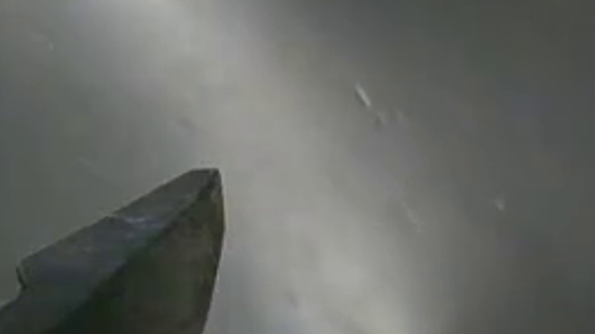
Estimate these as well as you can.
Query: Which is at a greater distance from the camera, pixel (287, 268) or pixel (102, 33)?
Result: Pixel (102, 33).
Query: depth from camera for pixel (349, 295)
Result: 27.8 centimetres.
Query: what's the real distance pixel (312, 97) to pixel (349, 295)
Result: 7.8 centimetres.
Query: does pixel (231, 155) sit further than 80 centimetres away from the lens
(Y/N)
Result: N.
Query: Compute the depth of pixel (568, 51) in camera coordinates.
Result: 26.9 centimetres.
